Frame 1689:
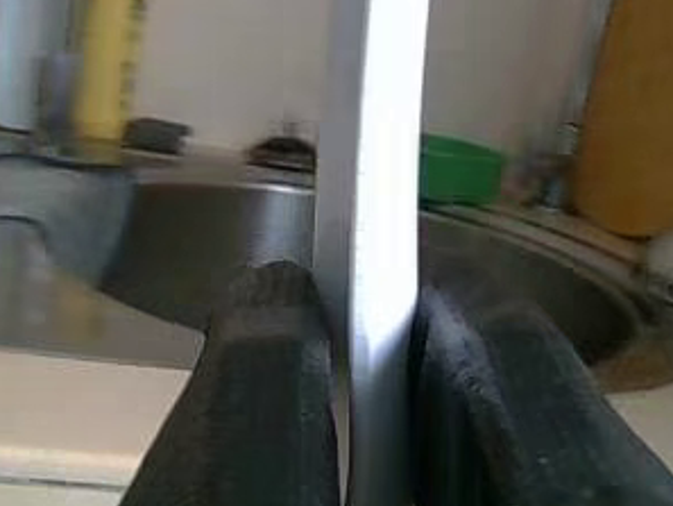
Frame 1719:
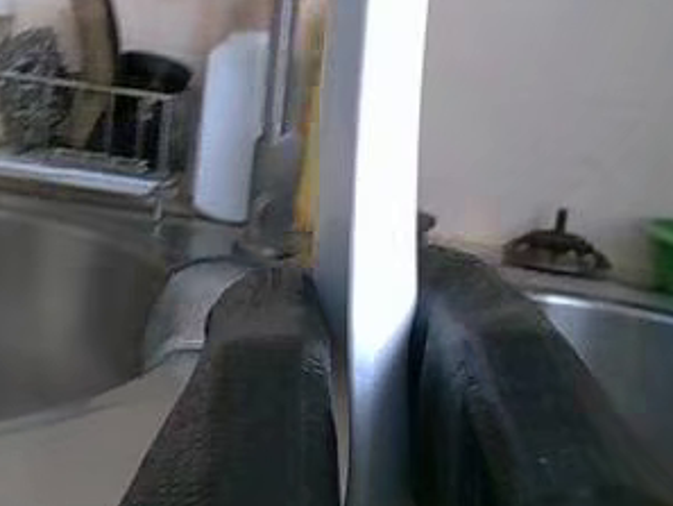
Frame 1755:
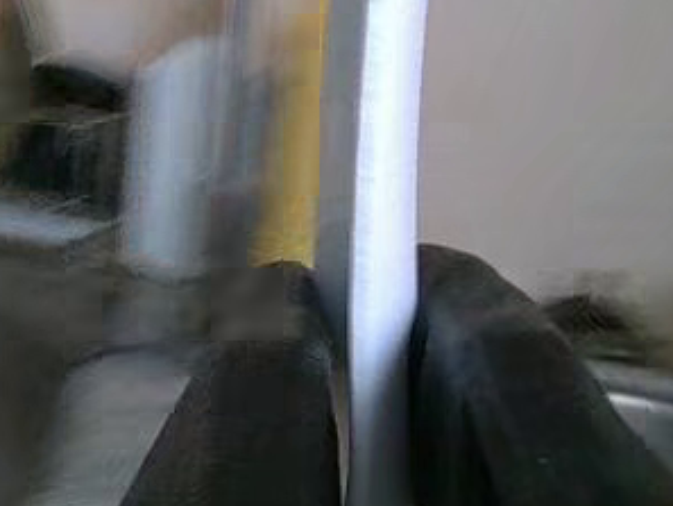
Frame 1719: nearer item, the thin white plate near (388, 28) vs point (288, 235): thin white plate near (388, 28)
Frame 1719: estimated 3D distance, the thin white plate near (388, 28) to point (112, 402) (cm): 31
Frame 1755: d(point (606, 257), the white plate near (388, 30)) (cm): 51
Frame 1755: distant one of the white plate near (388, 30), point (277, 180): point (277, 180)
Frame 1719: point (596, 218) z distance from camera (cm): 72
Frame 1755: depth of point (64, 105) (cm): 51
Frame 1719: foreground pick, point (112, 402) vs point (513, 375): point (513, 375)
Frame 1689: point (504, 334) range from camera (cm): 8
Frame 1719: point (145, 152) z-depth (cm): 65
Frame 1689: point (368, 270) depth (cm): 8
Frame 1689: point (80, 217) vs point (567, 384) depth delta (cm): 56
